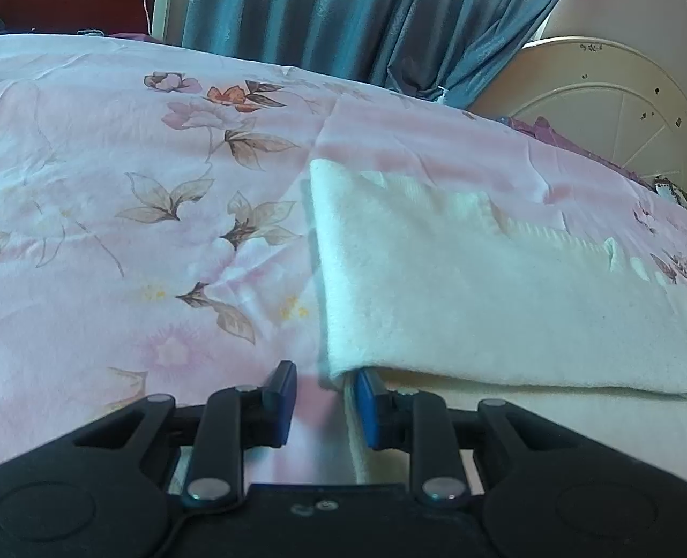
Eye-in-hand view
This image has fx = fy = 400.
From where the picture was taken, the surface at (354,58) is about one hundred thirty-two centimetres away.
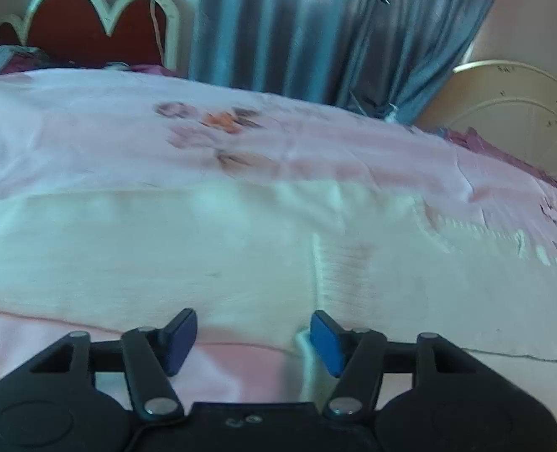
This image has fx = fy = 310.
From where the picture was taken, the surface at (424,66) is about one hundred twenty-nine centimetres away.
